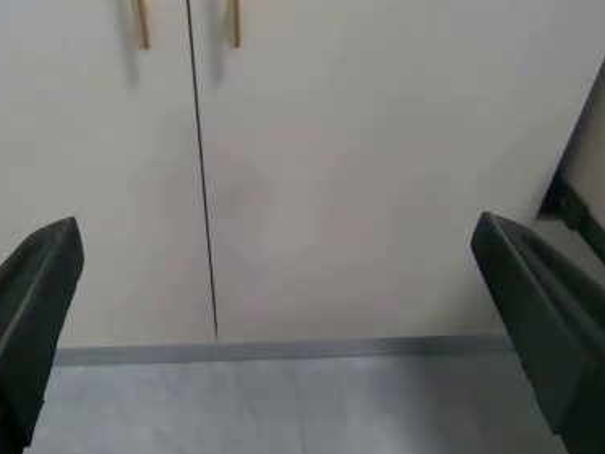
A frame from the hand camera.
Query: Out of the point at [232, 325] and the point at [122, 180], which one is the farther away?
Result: the point at [232, 325]
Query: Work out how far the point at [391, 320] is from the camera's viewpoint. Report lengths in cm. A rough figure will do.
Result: about 80 cm
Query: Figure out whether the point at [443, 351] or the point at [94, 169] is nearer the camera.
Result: the point at [94, 169]
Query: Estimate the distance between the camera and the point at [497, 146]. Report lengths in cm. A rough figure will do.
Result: about 62 cm
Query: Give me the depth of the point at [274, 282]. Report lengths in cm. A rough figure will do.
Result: about 73 cm
